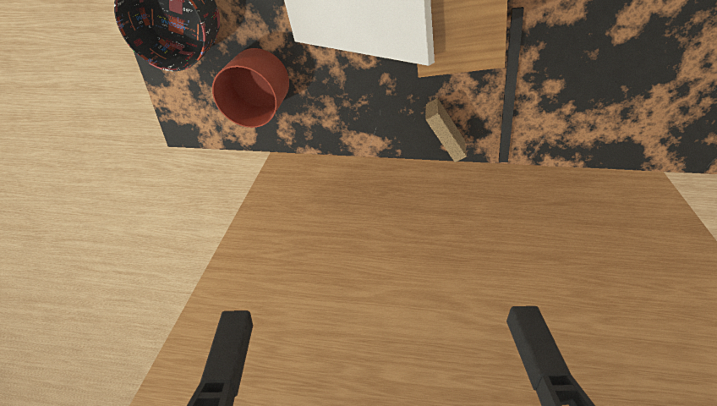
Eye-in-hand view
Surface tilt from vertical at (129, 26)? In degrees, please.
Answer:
2°
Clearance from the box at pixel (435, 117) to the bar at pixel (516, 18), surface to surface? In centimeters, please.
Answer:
4.8 cm
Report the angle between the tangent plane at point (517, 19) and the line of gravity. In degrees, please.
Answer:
90°
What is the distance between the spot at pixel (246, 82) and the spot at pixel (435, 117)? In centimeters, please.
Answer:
26.0 cm
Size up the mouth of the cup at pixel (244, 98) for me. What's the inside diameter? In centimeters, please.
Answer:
7.9 cm
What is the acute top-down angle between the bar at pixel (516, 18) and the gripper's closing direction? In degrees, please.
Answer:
82°
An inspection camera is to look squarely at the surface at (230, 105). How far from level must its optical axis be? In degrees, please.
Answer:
0°
